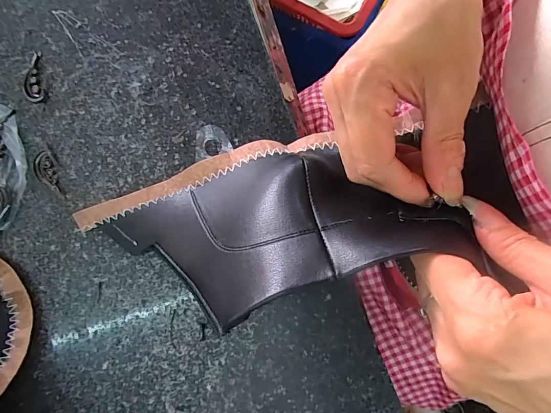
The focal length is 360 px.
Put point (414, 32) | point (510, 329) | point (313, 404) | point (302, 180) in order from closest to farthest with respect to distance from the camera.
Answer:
point (510, 329)
point (414, 32)
point (302, 180)
point (313, 404)

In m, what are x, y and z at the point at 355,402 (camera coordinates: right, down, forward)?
(0.054, 0.132, 0.241)

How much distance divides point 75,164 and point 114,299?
0.345 ft

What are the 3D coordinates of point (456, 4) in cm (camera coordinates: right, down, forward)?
(8.1, -9.0, 16.0)

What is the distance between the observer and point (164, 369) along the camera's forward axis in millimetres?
246

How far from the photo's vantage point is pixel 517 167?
0.177 metres

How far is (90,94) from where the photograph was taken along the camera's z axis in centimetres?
27.9

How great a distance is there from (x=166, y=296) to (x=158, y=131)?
0.406ft

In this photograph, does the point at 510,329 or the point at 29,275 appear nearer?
the point at 510,329

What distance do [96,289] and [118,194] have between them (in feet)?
0.226

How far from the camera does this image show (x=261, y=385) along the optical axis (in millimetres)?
244

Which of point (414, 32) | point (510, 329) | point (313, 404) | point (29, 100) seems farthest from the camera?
point (29, 100)

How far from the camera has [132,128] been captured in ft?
0.901

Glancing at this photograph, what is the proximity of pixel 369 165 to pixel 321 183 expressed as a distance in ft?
0.138

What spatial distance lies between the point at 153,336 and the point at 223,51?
0.723ft

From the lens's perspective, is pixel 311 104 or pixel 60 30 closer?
pixel 60 30

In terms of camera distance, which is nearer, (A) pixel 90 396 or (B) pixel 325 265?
(B) pixel 325 265

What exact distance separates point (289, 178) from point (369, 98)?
0.221 feet

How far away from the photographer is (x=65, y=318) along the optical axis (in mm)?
252

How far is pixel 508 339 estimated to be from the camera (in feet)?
0.422

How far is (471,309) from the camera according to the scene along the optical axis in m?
0.136

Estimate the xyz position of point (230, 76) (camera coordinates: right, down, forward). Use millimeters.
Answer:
(-35, -101, 281)

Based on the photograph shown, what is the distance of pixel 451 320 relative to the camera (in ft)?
0.466
